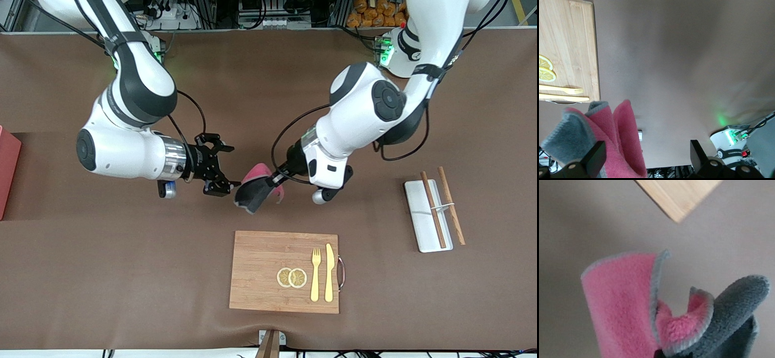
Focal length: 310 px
Operator: Which would the camera see as farther away: the cloth at (624, 316) or the spot at (587, 305)?
A) the spot at (587, 305)
B) the cloth at (624, 316)
Robot: A
Operator: Depth estimate for the spot at (589, 288), please.
A) 12.8 inches
B) 8.7 inches
Robot: B
Operator: Could you check which is nearer to the camera, the spot at (759, 344) or the spot at (615, 277)?
A) the spot at (615, 277)
B) the spot at (759, 344)
Robot: A
